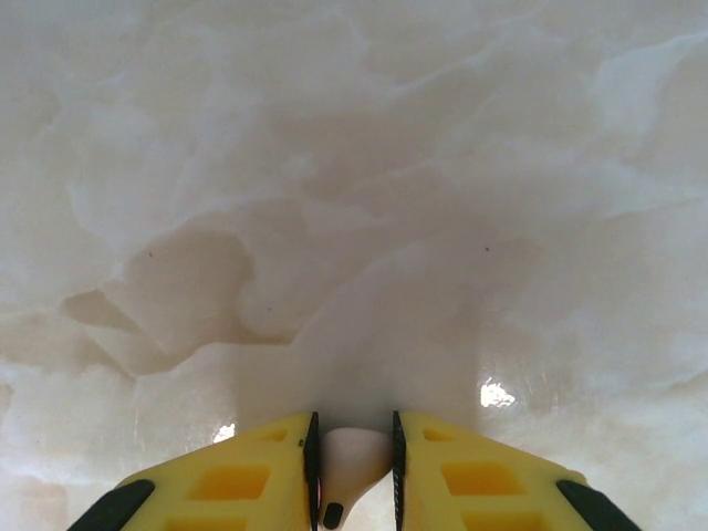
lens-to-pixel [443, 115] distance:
7.8 cm.
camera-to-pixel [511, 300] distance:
8.6 cm.
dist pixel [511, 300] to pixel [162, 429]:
7.9 cm.
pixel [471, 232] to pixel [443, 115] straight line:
2.2 cm.
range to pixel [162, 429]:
9.4 cm.
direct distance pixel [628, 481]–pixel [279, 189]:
9.9 cm.
